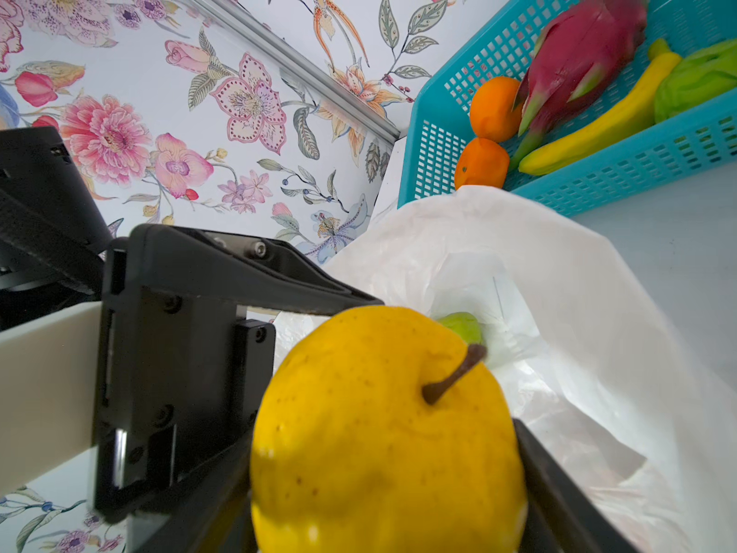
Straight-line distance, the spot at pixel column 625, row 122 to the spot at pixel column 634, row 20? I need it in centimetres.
9
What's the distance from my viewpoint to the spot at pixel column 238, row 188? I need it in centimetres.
63
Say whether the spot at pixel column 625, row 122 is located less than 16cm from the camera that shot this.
no
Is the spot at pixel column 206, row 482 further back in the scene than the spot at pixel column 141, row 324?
no
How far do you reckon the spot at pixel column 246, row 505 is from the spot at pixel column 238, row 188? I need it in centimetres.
63
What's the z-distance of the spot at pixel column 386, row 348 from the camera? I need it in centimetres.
8
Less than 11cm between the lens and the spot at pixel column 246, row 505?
yes
